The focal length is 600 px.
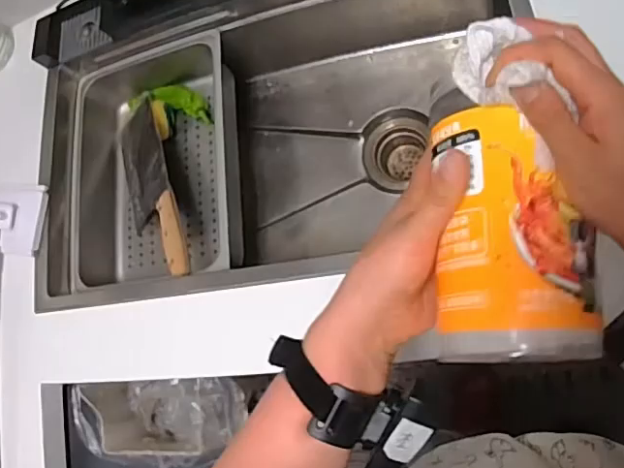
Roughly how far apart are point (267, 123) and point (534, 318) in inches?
28.08

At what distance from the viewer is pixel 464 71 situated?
12.10 inches

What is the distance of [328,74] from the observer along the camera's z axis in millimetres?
887

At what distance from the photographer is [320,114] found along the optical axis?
0.893m

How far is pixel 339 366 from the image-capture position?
0.336 metres

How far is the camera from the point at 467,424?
4.244ft

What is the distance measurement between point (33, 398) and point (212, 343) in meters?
0.271

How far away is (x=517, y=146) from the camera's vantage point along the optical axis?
0.982 ft

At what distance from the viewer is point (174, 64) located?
891 millimetres

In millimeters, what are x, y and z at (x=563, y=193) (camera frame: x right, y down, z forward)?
(132, -22, 292)

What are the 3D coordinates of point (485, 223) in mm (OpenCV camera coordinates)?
(90, -6, 300)

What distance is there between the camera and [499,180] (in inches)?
11.84

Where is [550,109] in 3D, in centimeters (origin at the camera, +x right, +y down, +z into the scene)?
(12.1, -6.4, 28.1)

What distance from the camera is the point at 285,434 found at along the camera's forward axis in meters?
0.335
